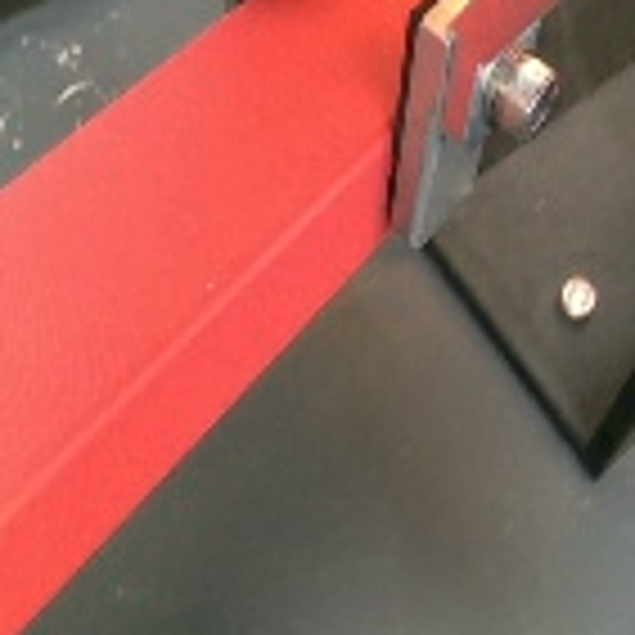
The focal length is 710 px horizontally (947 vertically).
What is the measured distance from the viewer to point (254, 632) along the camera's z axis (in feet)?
0.580

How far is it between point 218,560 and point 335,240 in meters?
0.081

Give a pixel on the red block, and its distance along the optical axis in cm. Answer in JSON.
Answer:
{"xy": [74, 353], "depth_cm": 11.0}

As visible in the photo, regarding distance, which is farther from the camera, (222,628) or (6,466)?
(222,628)

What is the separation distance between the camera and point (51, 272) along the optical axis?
0.117 m

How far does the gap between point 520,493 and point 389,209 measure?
8.5 centimetres

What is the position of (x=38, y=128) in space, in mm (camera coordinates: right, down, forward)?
(-98, -50, 241)

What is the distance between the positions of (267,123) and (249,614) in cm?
9.5

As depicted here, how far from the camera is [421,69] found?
0.382 feet

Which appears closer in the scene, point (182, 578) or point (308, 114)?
point (308, 114)

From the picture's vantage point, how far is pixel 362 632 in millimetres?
179

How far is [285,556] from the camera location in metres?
0.185

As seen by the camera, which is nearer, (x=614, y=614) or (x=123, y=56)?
(x=614, y=614)

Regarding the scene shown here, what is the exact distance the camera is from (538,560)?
0.189 metres

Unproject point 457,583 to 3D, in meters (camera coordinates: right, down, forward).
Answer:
(0.036, 0.051, 0.185)

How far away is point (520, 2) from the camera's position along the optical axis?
11.4cm

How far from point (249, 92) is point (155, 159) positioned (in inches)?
0.85

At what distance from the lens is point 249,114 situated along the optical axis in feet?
0.438
